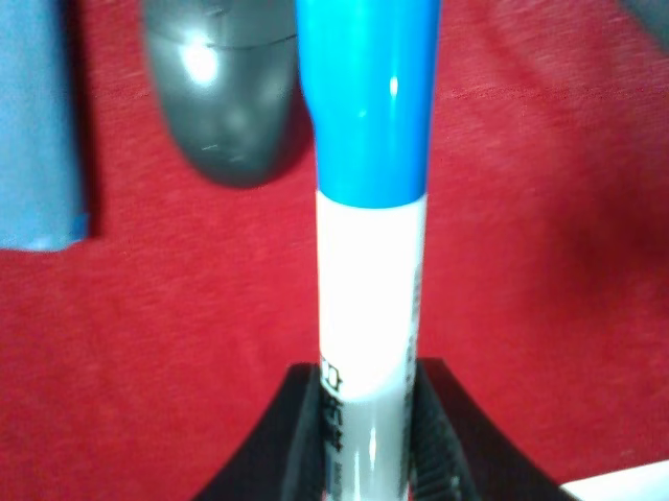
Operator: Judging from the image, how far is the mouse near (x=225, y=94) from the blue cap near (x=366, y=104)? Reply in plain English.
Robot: I'd say 158 millimeters.
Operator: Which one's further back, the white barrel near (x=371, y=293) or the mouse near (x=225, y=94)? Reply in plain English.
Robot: Farther: the mouse
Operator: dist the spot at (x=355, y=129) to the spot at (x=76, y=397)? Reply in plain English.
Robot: That's roughly 278 millimeters.
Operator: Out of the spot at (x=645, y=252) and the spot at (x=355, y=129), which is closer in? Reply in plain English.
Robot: The spot at (x=355, y=129), I think.
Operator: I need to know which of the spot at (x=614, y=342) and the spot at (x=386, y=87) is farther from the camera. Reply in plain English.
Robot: It would be the spot at (x=614, y=342).
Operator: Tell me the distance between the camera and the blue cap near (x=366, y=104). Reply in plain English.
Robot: The camera is 79 millimeters from the blue cap near (x=366, y=104).
